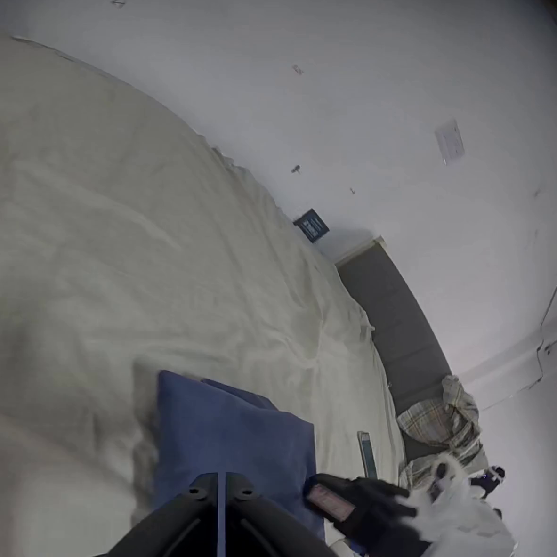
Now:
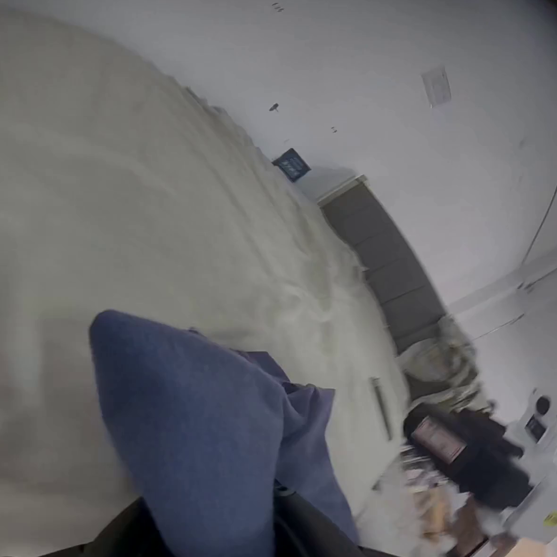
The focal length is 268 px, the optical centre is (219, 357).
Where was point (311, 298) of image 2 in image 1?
[296, 345]
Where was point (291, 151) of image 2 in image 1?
[312, 212]
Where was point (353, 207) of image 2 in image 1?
[368, 267]
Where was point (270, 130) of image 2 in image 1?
[292, 190]
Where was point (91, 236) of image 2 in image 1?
[95, 266]
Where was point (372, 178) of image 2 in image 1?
[388, 239]
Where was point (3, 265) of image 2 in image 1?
[31, 274]
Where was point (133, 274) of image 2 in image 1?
[120, 298]
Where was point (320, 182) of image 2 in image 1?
[339, 243]
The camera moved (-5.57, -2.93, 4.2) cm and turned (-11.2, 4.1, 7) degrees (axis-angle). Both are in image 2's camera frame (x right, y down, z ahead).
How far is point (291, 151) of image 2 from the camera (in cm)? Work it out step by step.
Same point in image 1: (312, 212)
Lens distortion: too large to triangulate
Depth ≈ 94.0 cm
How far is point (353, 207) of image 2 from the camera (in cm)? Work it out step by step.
Same point in image 1: (368, 267)
Lens distortion: too large to triangulate
Depth ≈ 106.7 cm
